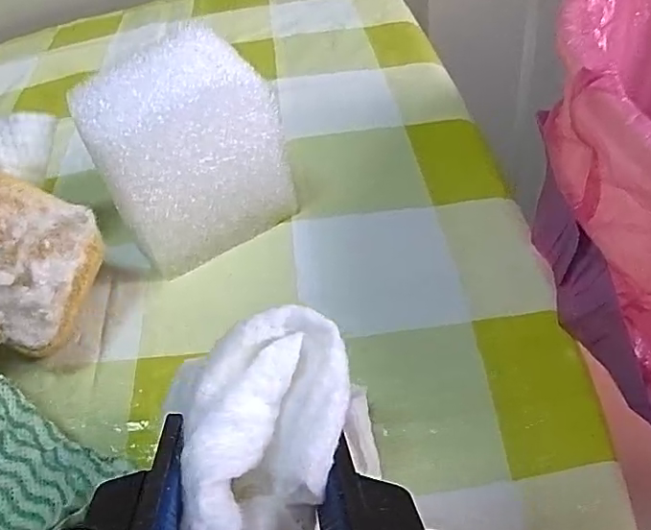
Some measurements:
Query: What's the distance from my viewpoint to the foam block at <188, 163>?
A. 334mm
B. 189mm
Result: B.
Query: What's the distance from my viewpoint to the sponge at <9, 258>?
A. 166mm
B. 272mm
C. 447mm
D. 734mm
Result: A.
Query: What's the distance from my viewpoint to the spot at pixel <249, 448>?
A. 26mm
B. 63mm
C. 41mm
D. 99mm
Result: D.
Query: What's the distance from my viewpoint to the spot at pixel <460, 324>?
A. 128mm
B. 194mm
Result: B.
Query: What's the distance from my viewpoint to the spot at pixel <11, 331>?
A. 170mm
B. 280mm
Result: A.
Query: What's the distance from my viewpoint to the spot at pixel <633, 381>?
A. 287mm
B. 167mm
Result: B.
